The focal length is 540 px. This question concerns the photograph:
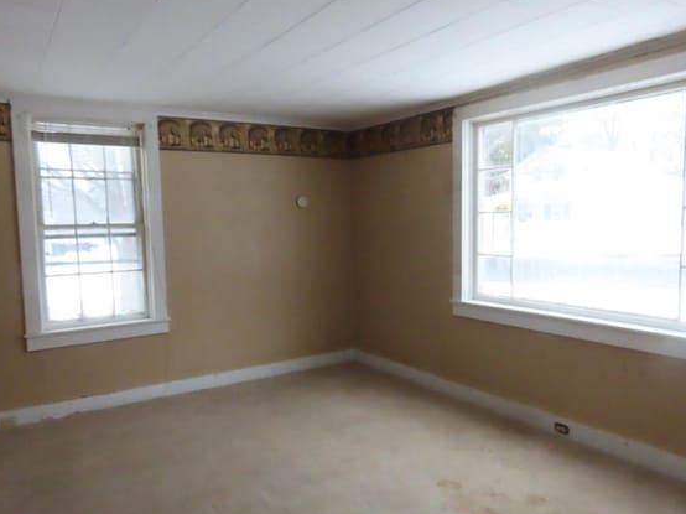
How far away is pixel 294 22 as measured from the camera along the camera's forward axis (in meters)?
2.30

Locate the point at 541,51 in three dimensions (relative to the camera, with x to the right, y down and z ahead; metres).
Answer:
(1.02, -1.06, 2.82)

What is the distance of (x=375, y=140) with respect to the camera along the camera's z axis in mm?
4679

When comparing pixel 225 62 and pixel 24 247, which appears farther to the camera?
pixel 24 247

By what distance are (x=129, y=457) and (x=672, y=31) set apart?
363 centimetres

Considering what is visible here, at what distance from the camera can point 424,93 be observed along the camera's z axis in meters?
3.67

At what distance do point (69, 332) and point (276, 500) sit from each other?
6.84 feet

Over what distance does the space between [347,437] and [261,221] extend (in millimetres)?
2007

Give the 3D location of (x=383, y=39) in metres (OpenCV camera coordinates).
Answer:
(0.19, -1.02, 2.53)

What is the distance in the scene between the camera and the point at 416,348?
442cm

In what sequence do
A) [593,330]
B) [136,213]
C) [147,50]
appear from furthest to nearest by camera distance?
[136,213], [593,330], [147,50]

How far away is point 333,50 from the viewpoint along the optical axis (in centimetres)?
268

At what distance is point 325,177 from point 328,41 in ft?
7.71

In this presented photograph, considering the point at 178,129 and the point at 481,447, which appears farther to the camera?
the point at 178,129

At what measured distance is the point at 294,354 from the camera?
4787 millimetres

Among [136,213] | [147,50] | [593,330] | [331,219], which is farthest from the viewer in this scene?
[331,219]

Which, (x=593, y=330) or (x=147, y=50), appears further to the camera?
(x=593, y=330)

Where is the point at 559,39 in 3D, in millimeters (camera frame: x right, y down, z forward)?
(1036, -1046, 2626)

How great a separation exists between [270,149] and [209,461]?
102 inches

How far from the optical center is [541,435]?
3.34m

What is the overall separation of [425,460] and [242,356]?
6.59 feet

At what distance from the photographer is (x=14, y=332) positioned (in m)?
3.58

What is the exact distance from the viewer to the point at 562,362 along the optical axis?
3311mm
